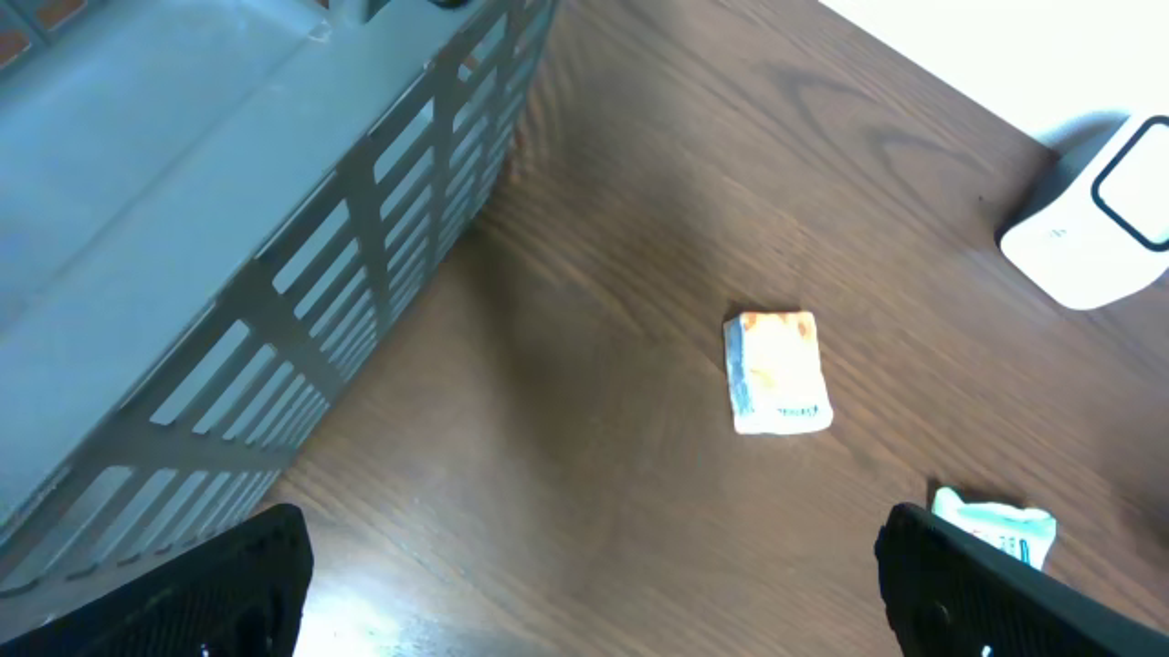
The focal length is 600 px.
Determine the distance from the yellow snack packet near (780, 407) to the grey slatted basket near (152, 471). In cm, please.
31.1 centimetres.

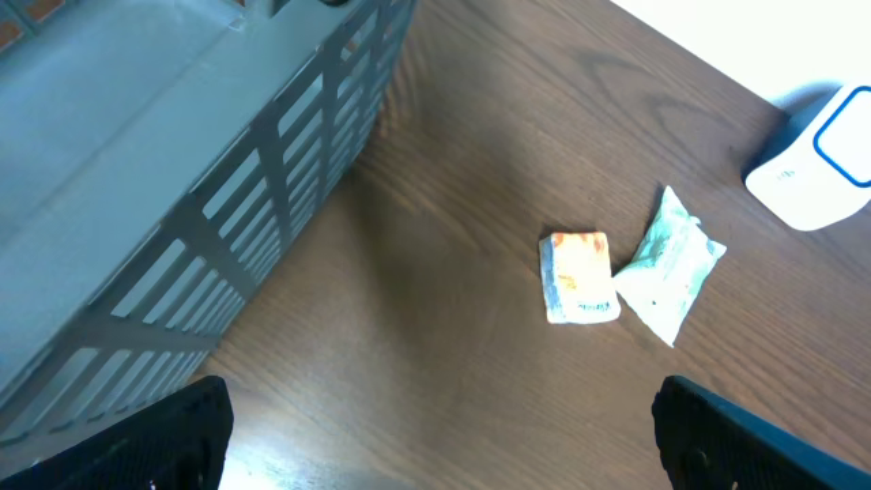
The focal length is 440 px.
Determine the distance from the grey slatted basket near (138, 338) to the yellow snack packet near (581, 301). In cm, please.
30.4 centimetres.

